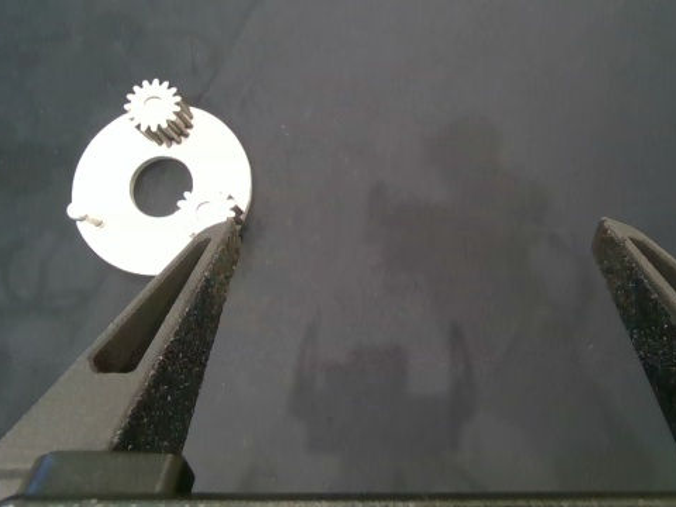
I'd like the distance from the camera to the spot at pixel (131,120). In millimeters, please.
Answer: 354
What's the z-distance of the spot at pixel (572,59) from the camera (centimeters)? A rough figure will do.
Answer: 37
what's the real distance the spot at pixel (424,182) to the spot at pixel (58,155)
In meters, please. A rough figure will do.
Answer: 0.29
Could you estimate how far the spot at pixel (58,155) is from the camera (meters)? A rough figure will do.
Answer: 0.38
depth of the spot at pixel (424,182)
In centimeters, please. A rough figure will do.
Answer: 36
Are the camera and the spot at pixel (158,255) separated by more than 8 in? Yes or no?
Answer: yes
